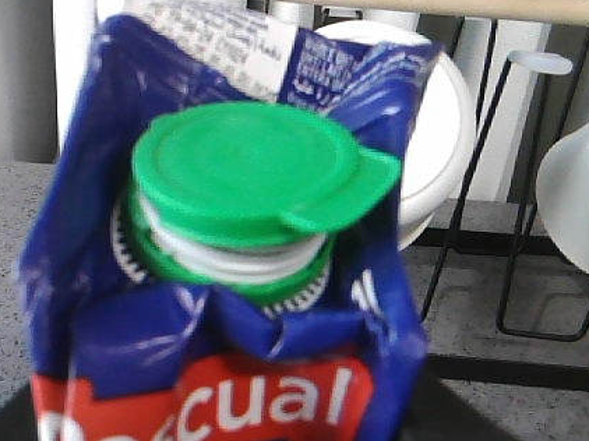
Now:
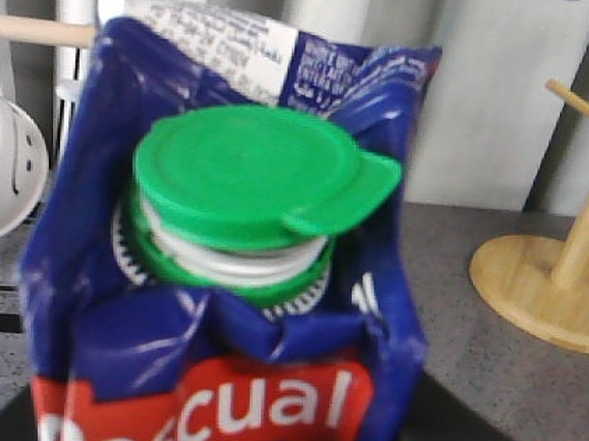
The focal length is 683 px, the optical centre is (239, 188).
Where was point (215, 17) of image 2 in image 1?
moved
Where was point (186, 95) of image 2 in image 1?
moved
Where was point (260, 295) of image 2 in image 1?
moved
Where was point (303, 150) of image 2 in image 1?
moved
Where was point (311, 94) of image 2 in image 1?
moved
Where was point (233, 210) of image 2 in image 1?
moved
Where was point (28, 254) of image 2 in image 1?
on the gripper
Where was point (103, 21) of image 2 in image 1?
on the gripper
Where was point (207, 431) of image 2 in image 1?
moved
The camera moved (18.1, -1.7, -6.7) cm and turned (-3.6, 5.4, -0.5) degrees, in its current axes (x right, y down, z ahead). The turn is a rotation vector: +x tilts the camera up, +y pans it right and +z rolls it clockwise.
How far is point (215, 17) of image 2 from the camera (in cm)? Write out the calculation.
In image 1: it moved, so can't triangulate
Depth: about 10.0 cm
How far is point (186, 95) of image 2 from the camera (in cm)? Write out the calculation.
In image 1: it moved, so can't triangulate
Depth: about 9.6 cm
